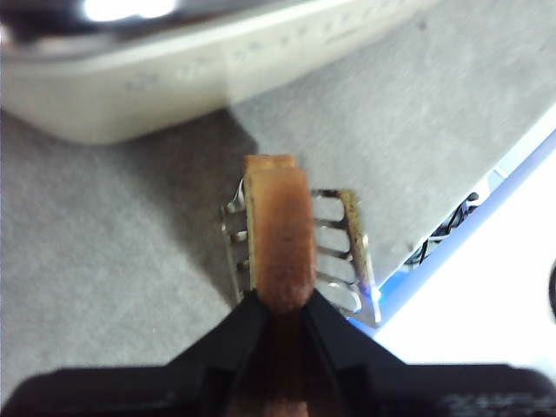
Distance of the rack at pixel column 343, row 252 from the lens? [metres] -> Its depth is about 0.234 meters.
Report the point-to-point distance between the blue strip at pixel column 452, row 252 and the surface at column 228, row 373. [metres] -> That's roughly 0.290 meters.
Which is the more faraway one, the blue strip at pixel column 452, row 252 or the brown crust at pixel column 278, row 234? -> The blue strip sits farther back.
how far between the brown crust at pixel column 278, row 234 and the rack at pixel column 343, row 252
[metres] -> Estimated: 0.135 meters.
